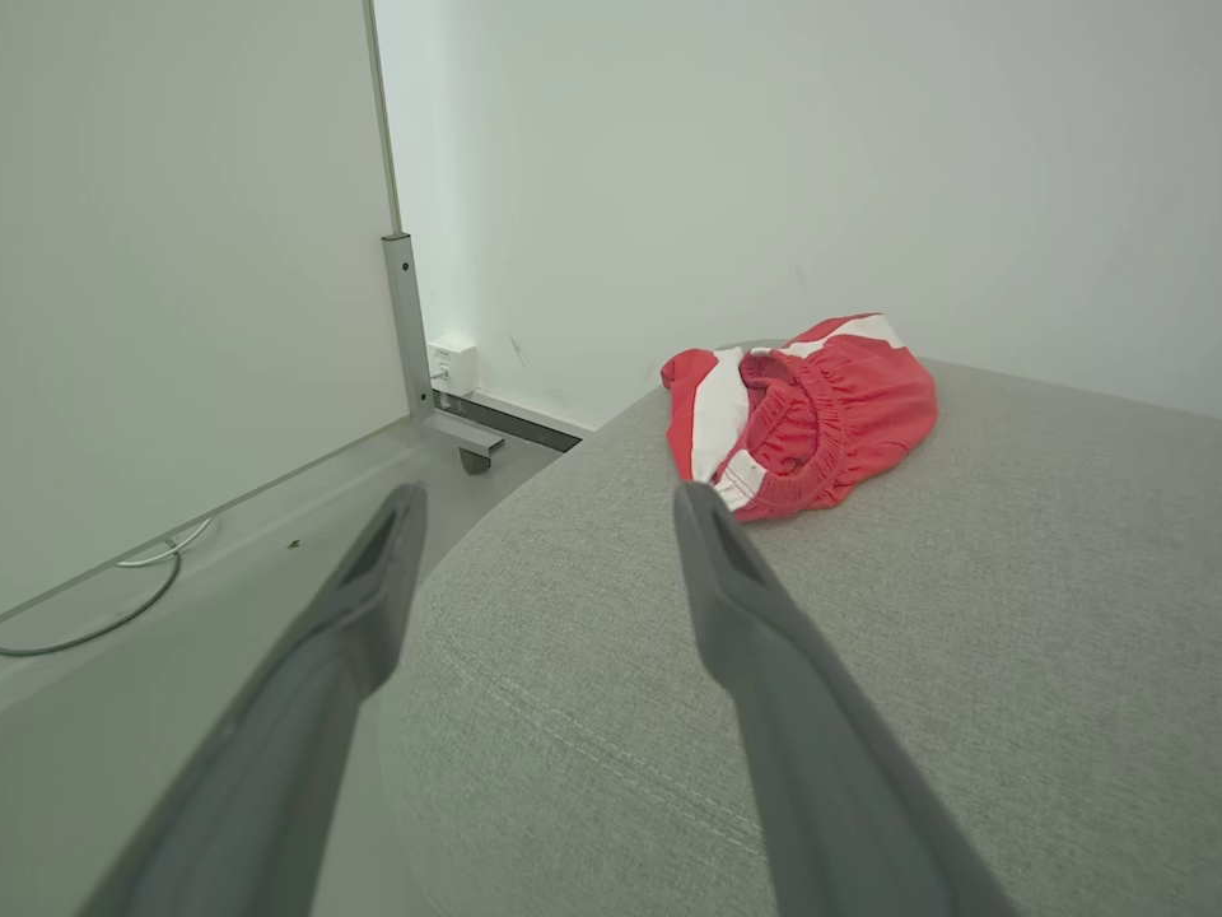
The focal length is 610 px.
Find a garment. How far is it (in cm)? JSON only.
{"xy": [800, 415], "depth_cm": 37.9}
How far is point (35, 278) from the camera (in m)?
0.596
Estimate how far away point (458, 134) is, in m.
0.924
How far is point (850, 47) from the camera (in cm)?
60.2
